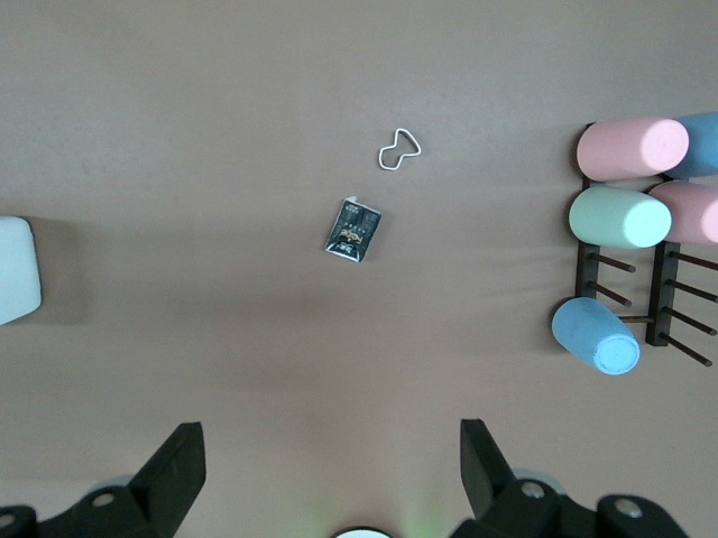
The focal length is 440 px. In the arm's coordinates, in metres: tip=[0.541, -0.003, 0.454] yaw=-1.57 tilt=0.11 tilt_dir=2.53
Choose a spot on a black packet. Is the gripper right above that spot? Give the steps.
Black packet: pixel (357, 221)
Going straight down, the gripper lands at: (371, 246)
Gap right in the picture ~ -0.018 m
Gap up in the picture ~ 0.037 m
Picture right, in the arm's axes = (cos(yaw), sin(yaw)) = (cos(-1.57), sin(-1.57)) = (0.001, -1.000)
Picture up, in the arm's axes = (-sin(yaw), cos(yaw)) = (1.000, 0.001)
Move = gap right * picture right + gap up * picture up = -0.018 * (0.001, -1.000) + 0.037 * (1.000, 0.001) = (0.037, 0.018) m
Target = tip + move = (0.541, -0.003) + (0.037, 0.018) = (0.578, 0.015) m
Length of the move = sqrt(0.037**2 + 0.018**2) = 0.041 m
Lined up (within 0.02 m)? 0.041 >= 0.02, so no
